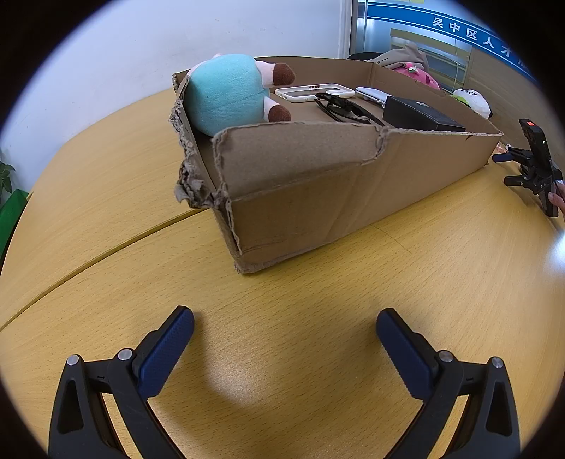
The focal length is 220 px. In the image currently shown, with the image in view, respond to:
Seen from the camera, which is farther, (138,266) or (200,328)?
(138,266)

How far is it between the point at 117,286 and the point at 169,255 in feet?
0.165

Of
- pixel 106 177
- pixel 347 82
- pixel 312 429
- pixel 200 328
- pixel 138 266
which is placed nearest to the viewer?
pixel 312 429

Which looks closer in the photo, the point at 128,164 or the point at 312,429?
the point at 312,429

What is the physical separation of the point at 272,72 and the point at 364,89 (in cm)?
29.5

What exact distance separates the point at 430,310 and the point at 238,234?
12.4 cm

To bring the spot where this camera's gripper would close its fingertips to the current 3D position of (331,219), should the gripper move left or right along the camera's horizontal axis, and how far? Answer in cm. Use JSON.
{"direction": "right", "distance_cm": 2.5}

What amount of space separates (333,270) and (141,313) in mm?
128

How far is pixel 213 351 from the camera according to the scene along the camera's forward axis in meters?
0.103

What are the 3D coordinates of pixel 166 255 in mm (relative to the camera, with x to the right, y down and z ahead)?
(-85, 8, 140)

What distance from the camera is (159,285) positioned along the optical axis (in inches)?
4.97

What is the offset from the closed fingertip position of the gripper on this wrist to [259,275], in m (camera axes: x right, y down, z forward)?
(-0.015, -0.016, 0.001)

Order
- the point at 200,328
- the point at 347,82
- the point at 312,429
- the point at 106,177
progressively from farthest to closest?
1. the point at 347,82
2. the point at 106,177
3. the point at 200,328
4. the point at 312,429

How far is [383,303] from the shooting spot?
0.386 ft

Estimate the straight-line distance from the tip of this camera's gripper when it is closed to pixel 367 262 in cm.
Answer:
6.0

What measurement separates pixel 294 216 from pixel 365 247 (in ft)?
0.239

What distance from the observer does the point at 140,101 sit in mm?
511

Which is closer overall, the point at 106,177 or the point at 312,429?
the point at 312,429

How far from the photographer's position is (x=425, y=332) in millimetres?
104

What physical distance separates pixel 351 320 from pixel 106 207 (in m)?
0.251

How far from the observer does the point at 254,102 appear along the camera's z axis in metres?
0.183

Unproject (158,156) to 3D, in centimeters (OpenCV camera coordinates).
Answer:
(-15.9, -11.2, 22.6)

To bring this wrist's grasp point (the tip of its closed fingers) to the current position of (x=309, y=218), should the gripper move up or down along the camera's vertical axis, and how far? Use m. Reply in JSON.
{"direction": "up", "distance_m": 0.047}

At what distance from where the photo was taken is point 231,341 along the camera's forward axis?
0.351 feet

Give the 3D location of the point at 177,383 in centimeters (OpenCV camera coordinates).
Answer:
(-5.8, 7.6, 9.0)

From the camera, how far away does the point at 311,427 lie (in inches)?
3.09

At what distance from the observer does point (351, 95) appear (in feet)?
1.110
